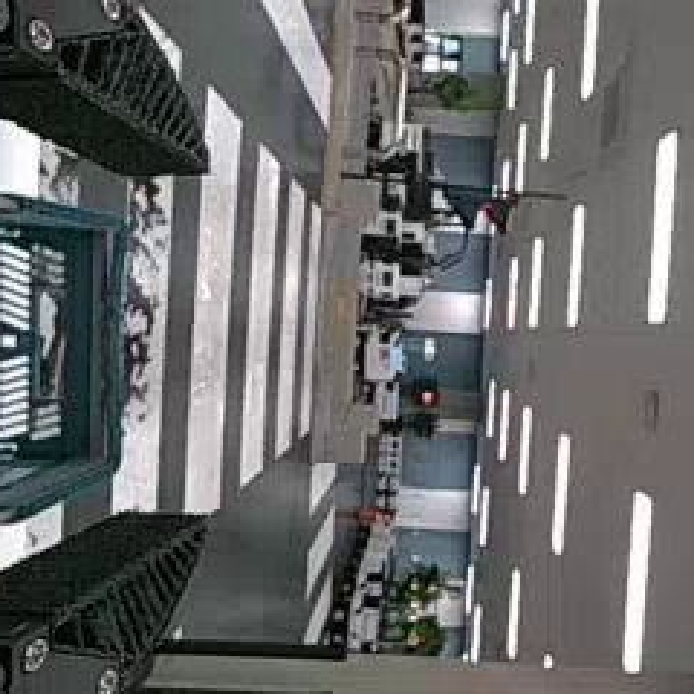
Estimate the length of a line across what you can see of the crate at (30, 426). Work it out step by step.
Actual size: about 20.0 cm
Edges: (12, 521), (20, 197)
Size in pixels = sqrt((20 - 12)^2 + (521 - 197)^2) = 324 px
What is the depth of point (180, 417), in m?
2.993
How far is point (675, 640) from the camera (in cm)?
362.1
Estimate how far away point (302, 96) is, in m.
5.090
